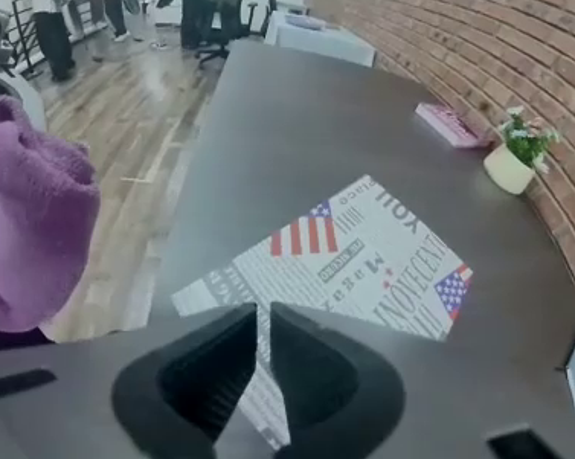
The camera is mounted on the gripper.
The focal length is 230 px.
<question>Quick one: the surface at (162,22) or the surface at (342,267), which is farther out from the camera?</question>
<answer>The surface at (162,22)</answer>
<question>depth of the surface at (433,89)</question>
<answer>76.0 cm</answer>
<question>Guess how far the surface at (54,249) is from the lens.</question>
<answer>6.9 cm</answer>
